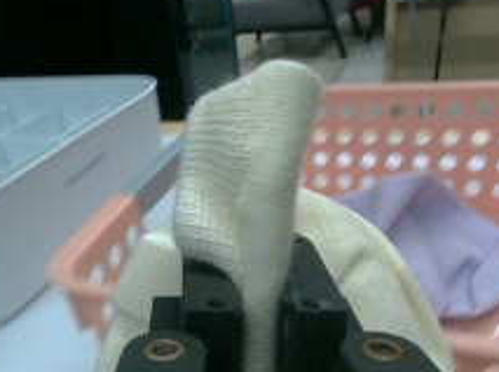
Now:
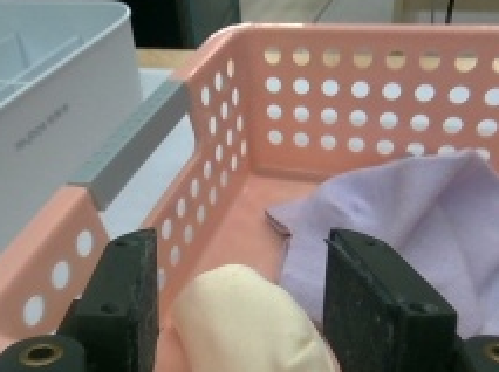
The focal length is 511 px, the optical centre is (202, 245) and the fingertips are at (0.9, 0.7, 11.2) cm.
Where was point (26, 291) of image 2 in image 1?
[92, 262]
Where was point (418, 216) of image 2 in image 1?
[390, 223]
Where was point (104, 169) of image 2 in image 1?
[146, 183]
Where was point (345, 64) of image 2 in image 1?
[356, 118]
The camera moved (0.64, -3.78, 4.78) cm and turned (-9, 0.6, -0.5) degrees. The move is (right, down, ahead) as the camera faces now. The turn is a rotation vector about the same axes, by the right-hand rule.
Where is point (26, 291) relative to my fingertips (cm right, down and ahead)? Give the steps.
Same point in image 1: (92, 262)
Lens distortion: small
Corrected for the turn = (92, 262) rotated by (9, -0.6, 0.5) degrees = (86, 180)
Parallax in y = 180 - 291 = -111 px
Pixels from centre = 180 - 245 = -65 px
Depth = (focal length * move down - pixels from centre * move ahead) / parallax = (511 * (-3.78) - (-65) * 4.78) / (-111) = (-1931.58 - (-310.7)) / (-111) = -1620.88 / (-111) = 14.6 cm
Right of the camera = (x - centre x) * depth / focal length = (26 - 202) * 14.6 / 511 = -5.0 cm
Down from the camera = (y - centre y) * depth / focal length = (291 - 245) * 14.6 / 511 = 1.3 cm
From the fingertips = (right, down, depth) - fingertips = (-5.0, 1.3, 14.6) - (0.9, 0.7, 11.2) = (-5.9, 0.6, 3.4) cm
Between the fingers? no
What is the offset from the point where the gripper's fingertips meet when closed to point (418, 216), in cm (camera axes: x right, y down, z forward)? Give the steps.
Same point in image 1: (390, 223)
Lens distortion: small
Corrected for the turn = (390, 223) rotated by (9, -0.6, 0.5) degrees = (388, 143)
Parallax in y = 143 - 216 = -73 px
Pixels from centre = 143 - 245 = -102 px
Depth = (focal length * move down - pixels from centre * move ahead) / parallax = (511 * (-3.78) - (-102) * 4.78) / (-73) = (-1931.58 - (-487.56)) / (-73) = -1444.02 / (-73) = 19.8 cm
Right of the camera = (x - centre x) * depth / focal length = (418 - 202) * 19.8 / 511 = 8.4 cm
Down from the camera = (y - centre y) * depth / focal length = (216 - 245) * 19.8 / 511 = -1.1 cm
From the fingertips = (right, down, depth) - fingertips = (8.4, -1.1, 19.8) - (0.9, 0.7, 11.2) = (7.5, -1.8, 8.6) cm
Between the fingers? no
